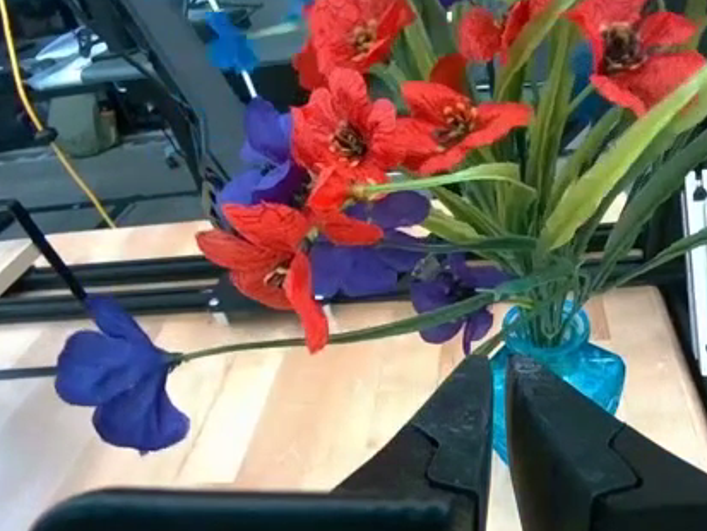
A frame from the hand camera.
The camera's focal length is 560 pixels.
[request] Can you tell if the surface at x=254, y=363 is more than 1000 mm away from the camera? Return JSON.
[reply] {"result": false}
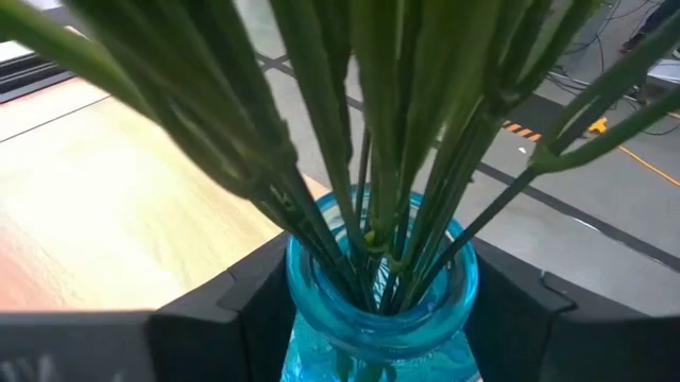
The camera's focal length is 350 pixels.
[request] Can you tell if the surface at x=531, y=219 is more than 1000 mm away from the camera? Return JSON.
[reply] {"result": true}
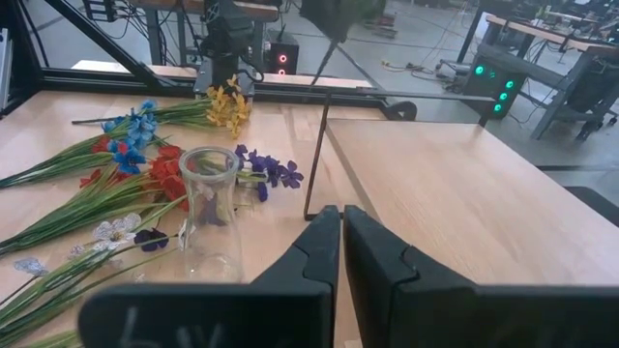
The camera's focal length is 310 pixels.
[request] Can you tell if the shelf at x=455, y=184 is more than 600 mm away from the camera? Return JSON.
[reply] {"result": false}
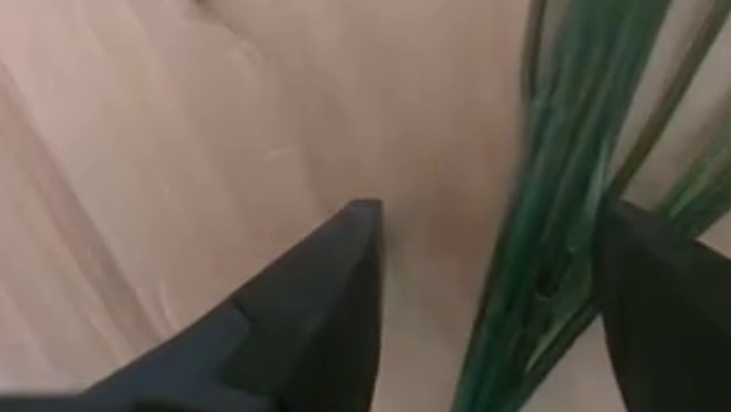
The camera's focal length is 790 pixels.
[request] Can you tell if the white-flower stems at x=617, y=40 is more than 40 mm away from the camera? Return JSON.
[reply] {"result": true}
